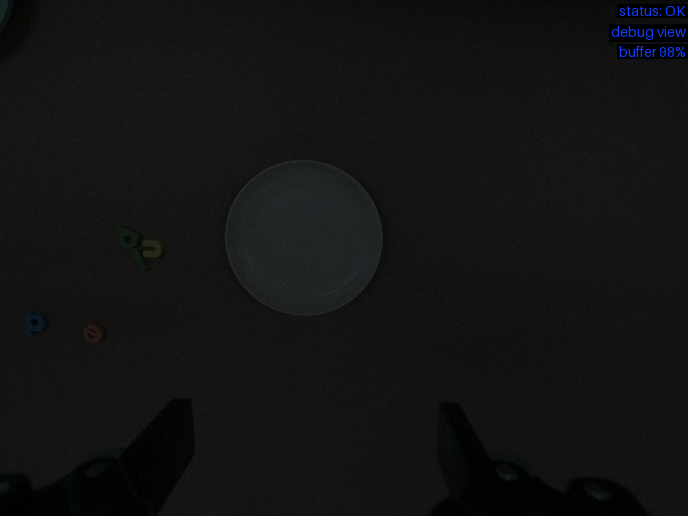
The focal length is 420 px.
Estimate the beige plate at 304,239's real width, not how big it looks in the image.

199 millimetres

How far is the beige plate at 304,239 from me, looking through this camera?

546 millimetres

